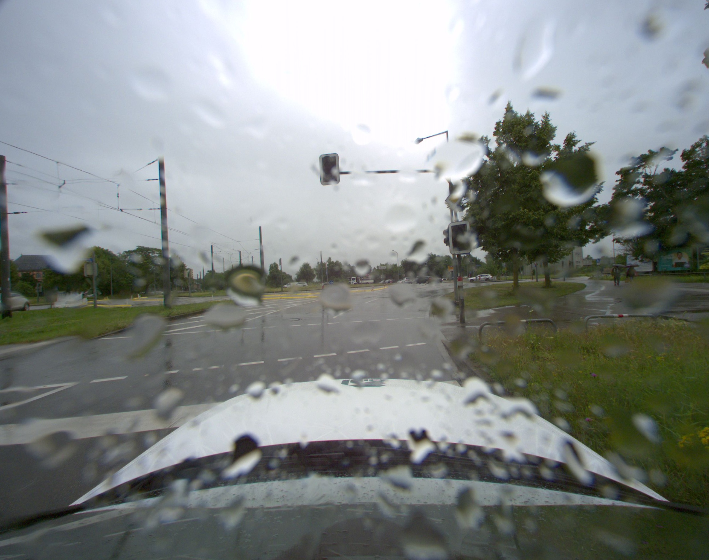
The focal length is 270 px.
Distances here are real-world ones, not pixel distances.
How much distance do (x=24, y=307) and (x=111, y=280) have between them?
58.6 metres

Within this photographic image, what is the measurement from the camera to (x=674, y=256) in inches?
1280

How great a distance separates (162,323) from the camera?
983cm

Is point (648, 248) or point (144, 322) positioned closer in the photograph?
point (144, 322)

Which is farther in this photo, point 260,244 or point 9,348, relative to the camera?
point 260,244

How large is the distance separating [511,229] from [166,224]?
63.4 feet

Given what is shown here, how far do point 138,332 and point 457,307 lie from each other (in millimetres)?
12302

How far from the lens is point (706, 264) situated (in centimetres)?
2589

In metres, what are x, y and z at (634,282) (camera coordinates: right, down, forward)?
(22.38, 0.34, 21.62)

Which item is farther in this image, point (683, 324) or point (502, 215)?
point (502, 215)

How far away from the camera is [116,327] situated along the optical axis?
8443 millimetres

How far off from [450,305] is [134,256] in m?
86.9

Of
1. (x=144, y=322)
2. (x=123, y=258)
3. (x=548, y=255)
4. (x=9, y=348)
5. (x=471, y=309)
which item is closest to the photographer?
(x=9, y=348)

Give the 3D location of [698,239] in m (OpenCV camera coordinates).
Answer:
(41.00, -4.65, 32.09)

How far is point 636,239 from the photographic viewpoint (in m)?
35.2

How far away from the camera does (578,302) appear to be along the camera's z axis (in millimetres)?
11396

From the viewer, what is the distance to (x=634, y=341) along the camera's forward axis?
13.5 ft

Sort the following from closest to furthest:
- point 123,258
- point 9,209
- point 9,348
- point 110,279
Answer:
point 9,348 < point 9,209 < point 110,279 < point 123,258

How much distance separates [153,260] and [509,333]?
88.9 m

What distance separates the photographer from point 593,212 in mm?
20519

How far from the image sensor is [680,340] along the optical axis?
13.6ft

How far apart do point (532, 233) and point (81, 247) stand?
7769cm

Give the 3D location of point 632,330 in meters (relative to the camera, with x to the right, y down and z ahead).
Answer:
(4.98, 0.94, 4.84)
